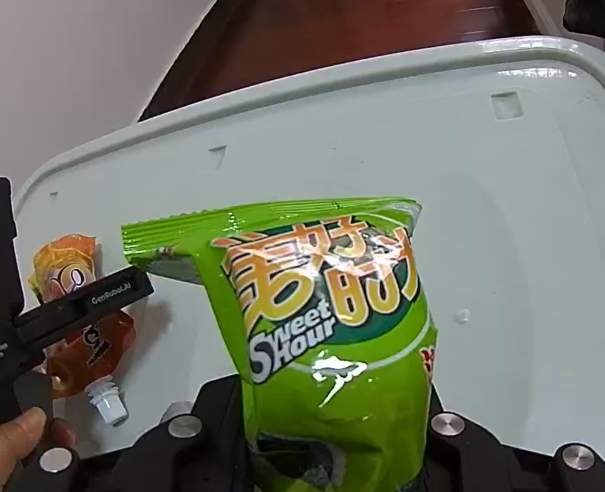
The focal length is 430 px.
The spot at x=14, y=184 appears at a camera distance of seventy centimetres.
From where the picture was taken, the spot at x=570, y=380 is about sixteen centimetres away.
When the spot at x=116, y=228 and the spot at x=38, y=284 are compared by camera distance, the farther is the spot at x=116, y=228.
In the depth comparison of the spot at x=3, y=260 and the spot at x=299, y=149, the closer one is the spot at x=3, y=260.
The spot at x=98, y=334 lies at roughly twenty-four centimetres from the camera.
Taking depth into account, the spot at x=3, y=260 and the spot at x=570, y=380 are twenty-seven centimetres apart.
